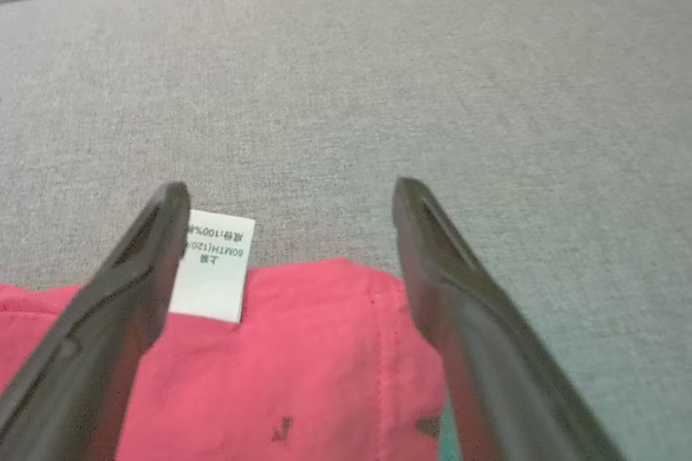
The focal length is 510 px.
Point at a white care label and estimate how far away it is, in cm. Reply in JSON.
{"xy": [211, 263], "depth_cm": 16.7}
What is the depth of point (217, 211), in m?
0.192
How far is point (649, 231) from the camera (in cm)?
17.7
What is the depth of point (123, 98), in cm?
24.3
